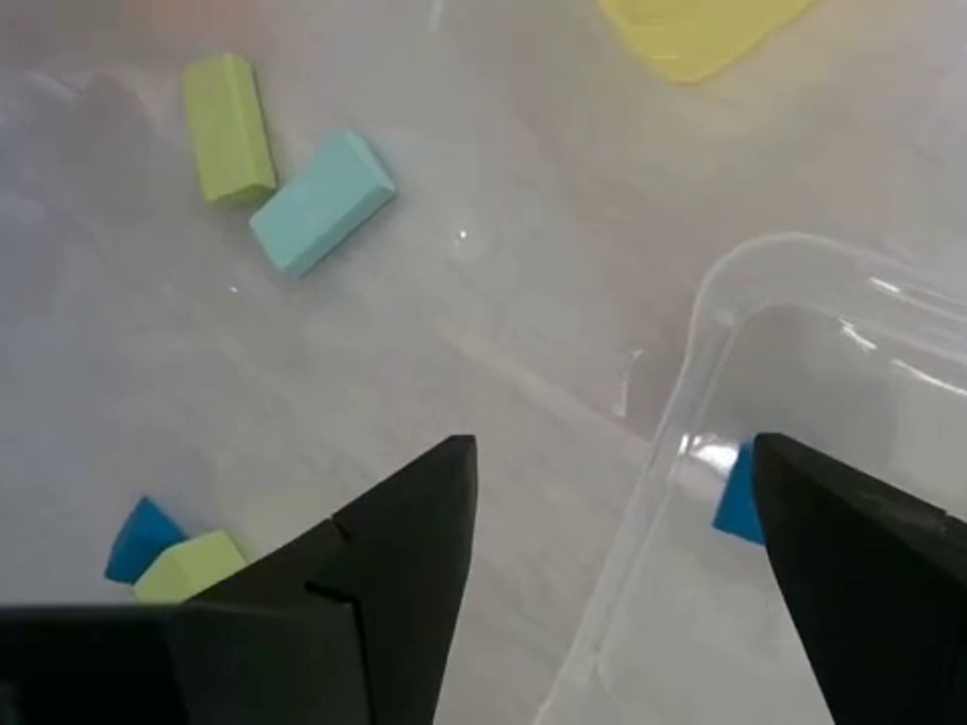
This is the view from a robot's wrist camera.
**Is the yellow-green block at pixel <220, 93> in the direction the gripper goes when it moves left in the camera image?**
yes

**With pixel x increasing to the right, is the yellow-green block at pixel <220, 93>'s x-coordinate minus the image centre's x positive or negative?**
negative

